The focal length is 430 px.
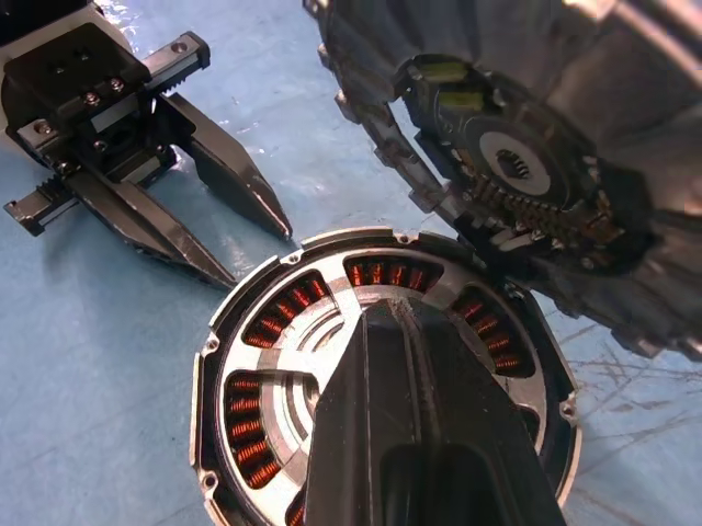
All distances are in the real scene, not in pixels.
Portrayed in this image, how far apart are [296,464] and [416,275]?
58 millimetres

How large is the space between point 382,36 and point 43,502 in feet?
0.551

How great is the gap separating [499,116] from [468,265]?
0.177 feet

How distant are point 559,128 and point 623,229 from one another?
20 mm

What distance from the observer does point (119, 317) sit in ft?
0.571

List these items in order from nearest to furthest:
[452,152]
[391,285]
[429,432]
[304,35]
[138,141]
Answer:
[429,432], [452,152], [391,285], [138,141], [304,35]

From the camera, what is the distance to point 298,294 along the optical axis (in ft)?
0.403

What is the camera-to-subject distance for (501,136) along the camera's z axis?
7.8cm

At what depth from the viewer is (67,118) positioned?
0.145 meters

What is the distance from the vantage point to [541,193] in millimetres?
82

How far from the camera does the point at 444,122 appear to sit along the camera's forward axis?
0.086 meters

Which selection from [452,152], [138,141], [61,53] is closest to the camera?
[452,152]

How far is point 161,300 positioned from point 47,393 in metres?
0.051

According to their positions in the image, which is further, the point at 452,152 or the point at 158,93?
the point at 158,93

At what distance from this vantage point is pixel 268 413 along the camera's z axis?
10.8cm

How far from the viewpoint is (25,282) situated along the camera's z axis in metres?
0.188

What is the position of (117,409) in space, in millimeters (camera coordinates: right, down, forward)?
(-82, 52, 151)

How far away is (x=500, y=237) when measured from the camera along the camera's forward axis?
0.343 ft

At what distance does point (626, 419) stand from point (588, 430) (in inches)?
0.51

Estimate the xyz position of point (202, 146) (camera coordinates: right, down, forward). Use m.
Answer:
(-0.059, -0.047, 0.173)

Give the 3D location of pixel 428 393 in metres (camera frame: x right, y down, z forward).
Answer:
(0.012, 0.019, 0.064)

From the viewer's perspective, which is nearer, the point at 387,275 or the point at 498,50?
the point at 498,50

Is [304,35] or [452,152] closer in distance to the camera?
[452,152]
